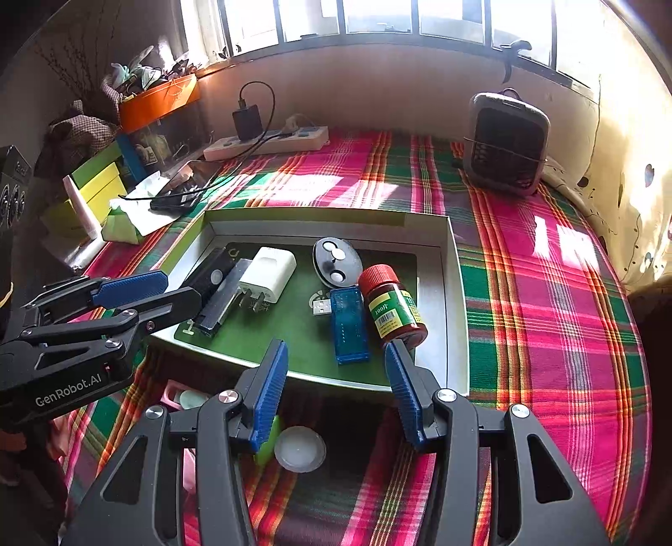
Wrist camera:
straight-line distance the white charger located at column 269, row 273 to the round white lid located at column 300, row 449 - 12.8cm
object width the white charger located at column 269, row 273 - 3.4cm
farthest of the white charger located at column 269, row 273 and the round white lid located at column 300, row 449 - the white charger
